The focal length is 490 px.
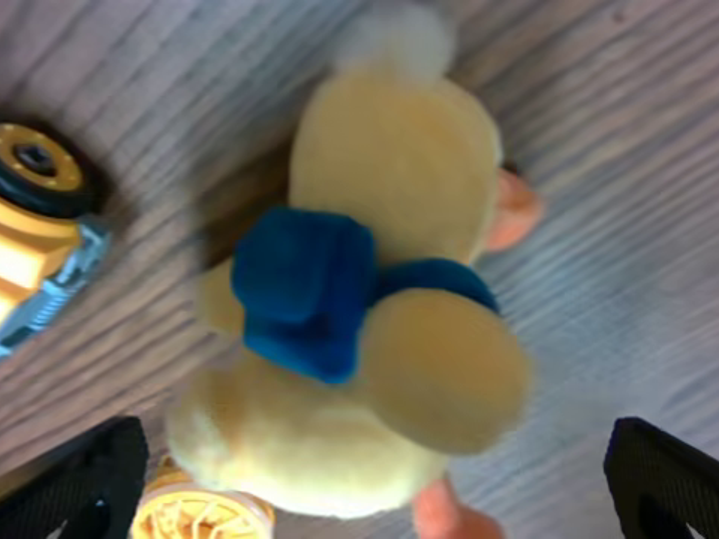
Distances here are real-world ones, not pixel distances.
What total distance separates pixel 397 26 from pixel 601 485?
0.19 meters

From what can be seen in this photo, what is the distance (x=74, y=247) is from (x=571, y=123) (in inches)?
5.37

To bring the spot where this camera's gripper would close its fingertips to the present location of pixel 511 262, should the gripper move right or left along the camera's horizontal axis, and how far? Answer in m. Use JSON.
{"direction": "right", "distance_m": 0.047}

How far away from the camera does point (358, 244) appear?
0.09 metres

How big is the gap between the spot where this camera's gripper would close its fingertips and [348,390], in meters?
0.01

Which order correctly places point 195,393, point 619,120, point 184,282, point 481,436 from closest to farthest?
1. point 481,436
2. point 195,393
3. point 619,120
4. point 184,282

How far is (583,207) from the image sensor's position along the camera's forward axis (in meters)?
0.15

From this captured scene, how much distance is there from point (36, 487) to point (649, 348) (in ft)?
0.58

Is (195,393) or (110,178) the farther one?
(110,178)

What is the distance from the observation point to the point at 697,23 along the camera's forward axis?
0.404 feet

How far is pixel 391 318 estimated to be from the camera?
0.08 metres

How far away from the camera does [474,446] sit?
0.268 feet

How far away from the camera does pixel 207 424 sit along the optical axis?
0.11 metres

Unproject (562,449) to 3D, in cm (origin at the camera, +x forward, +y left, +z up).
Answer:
(18.9, -8.0, -7.1)

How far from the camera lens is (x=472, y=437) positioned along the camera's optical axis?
0.08 metres

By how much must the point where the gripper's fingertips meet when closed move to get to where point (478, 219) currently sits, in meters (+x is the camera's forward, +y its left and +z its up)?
(0.006, -0.023, 0.045)

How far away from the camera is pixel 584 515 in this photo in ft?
0.68

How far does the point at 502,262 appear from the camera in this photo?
154 mm

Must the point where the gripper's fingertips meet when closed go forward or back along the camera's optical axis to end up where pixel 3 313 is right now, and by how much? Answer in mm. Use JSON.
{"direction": "forward", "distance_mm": 22}

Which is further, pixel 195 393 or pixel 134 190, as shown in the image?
pixel 134 190

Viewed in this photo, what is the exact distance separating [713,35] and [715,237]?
60mm

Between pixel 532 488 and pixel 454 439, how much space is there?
146 millimetres

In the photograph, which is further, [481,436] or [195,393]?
[195,393]

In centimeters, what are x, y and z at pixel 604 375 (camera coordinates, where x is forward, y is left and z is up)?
(17.3, -8.9, -3.8)

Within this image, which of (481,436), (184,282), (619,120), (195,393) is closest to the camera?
(481,436)

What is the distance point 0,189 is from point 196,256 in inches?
2.18

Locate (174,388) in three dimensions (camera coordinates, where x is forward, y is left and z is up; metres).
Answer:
(0.179, 0.068, -0.044)
